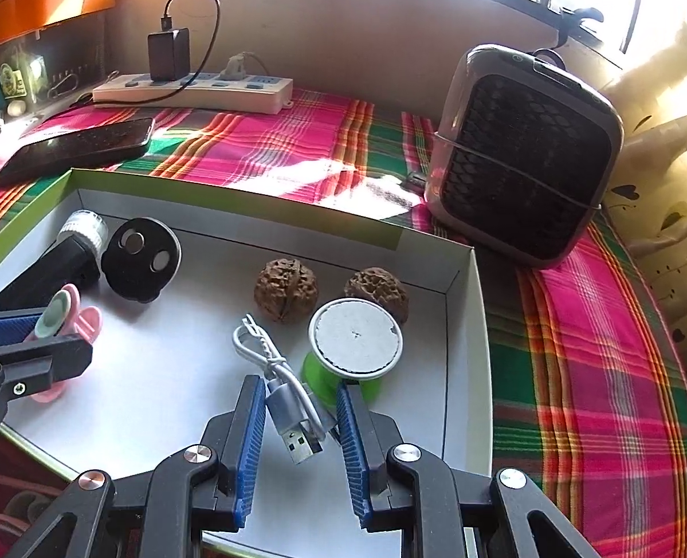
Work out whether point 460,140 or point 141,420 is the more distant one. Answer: point 460,140
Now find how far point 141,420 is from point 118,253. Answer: around 3.3 inches
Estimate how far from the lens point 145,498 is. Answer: around 2.3 inches
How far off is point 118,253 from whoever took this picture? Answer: around 5.8 inches
